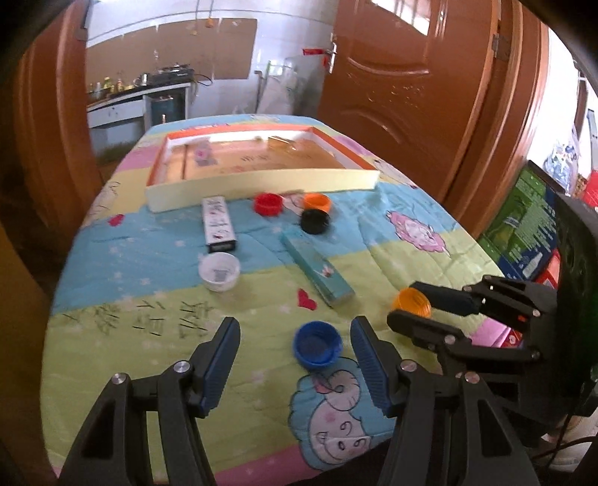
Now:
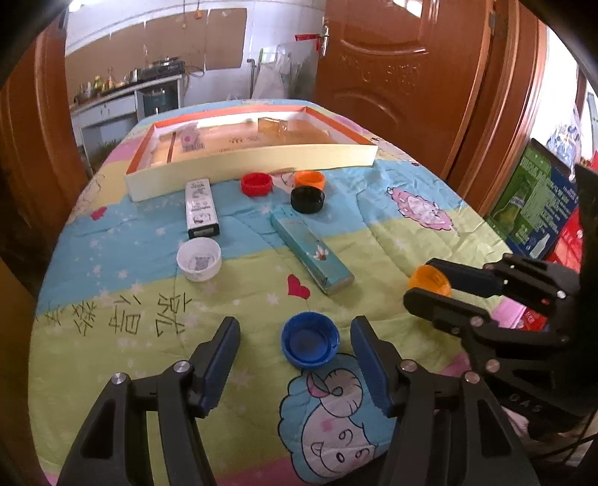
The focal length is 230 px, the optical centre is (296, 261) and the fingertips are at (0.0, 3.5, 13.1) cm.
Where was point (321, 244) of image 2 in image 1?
[326, 263]
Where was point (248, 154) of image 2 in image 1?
[260, 175]
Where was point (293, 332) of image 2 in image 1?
[302, 337]
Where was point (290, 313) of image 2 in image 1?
[300, 322]
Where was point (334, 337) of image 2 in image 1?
[337, 343]
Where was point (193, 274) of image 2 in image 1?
[214, 285]
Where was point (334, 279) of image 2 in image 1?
[338, 294]
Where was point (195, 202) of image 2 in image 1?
[213, 218]
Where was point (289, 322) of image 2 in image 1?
[299, 330]
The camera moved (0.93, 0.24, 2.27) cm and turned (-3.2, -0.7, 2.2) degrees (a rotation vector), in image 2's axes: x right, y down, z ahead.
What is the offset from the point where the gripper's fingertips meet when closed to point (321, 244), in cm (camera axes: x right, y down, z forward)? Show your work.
Match in image 1: (326, 263)
Lens distortion: small
With the camera's turn undone = (326, 263) rotated by (3.2, 0.7, -2.2) degrees = (329, 249)
Shift in x = 329 − 321 = 8 px, too small to triangulate
Depth ≈ 16.1 cm
Right of the camera = (x − centre x) × depth / focal length = (321 − 296) × 16.1 / 230 = 1.8 cm
Down from the camera = (y − centre y) × depth / focal length = (244 − 261) × 16.1 / 230 = -1.2 cm
From the fingertips = (right, down, depth) − fingertips = (1.8, -1.2, 16.1) − (0.0, 3.5, 13.1) = (1.8, -4.7, 3.0) cm
Between the fingers? no
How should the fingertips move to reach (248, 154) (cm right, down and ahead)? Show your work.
Match in image 1: (260, 175)
Lens distortion: too large to triangulate
Depth ≈ 20.8 cm
Right of the camera ≈ -4.8 cm
Down from the camera ≈ -10.7 cm
From the fingertips = (right, down, depth) − fingertips = (-4.8, -10.7, 20.8) − (0.0, 3.5, 13.1) = (-4.8, -14.2, 7.7) cm
Between the fingers? no
